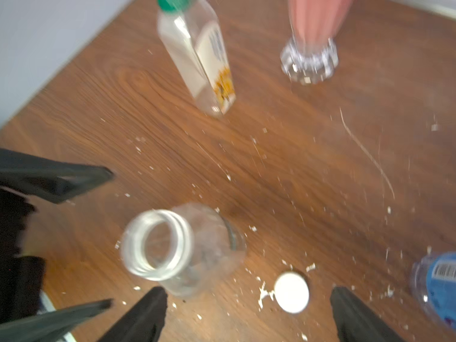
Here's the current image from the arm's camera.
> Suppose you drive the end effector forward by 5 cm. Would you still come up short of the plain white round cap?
Yes
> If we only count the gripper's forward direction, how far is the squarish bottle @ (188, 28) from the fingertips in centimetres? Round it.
20 cm
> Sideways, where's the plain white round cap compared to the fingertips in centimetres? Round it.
Right 6 cm
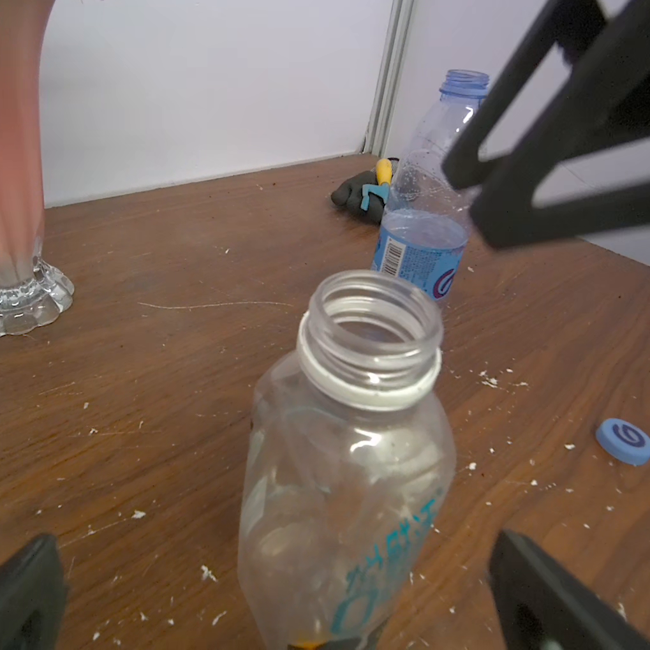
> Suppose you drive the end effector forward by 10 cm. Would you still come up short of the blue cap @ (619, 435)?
Yes
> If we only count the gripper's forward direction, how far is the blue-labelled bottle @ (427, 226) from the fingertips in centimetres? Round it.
26 cm
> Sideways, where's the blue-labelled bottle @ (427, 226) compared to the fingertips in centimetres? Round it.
Right 12 cm
